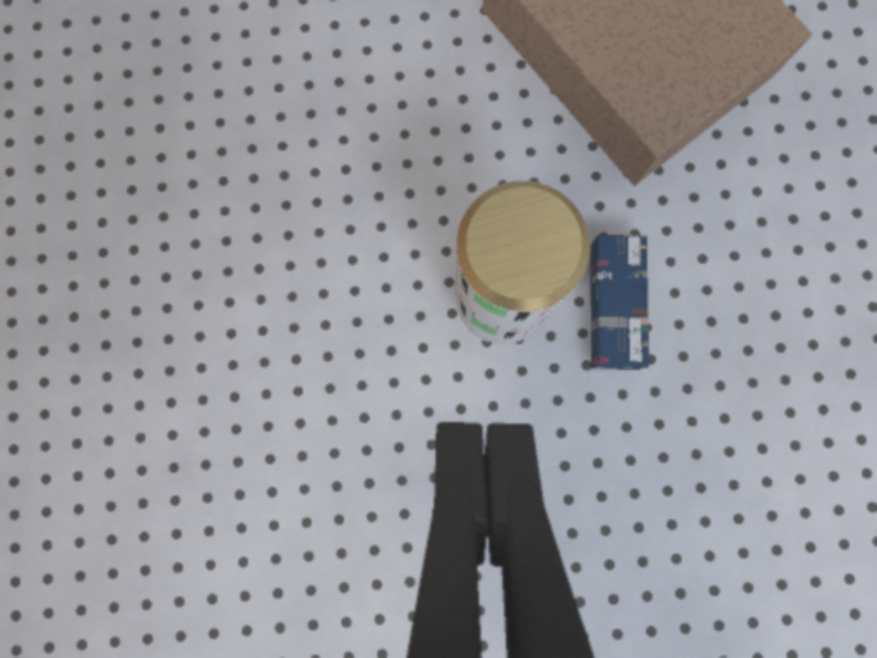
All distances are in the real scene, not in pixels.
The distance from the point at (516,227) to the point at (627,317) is 13.2 cm.
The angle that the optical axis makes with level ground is 83°.
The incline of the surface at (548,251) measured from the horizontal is 0°.
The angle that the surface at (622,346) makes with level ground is 0°.
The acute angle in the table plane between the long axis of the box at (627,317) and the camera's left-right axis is 89°.
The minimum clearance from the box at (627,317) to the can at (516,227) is 2.4 cm.
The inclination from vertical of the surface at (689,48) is 90°.
